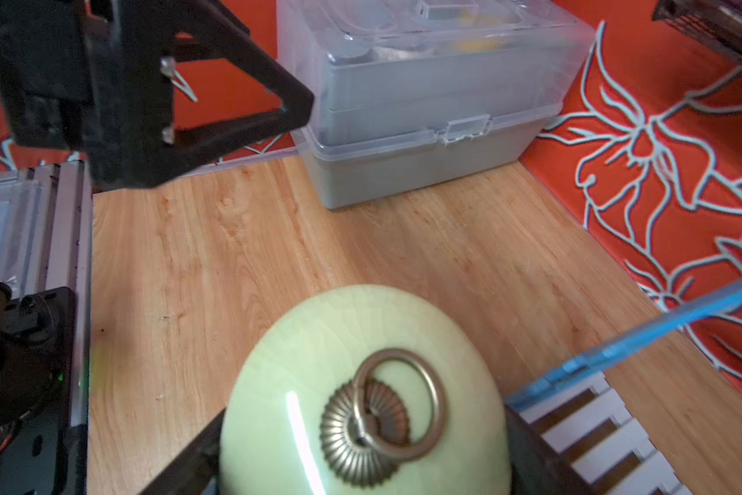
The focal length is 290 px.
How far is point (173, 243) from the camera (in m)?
0.39
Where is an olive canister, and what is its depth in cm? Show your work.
Position in the image: (363, 343)
Edge pixels: (229, 403), (502, 403)
Size in the image = 502 - 229 = 273 px
True size ~ 7.3 cm
Depth = focal length * true size / size in the image = 290 * 7.3 / 273 = 7.8 cm
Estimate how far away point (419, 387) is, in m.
0.07
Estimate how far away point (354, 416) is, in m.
0.06
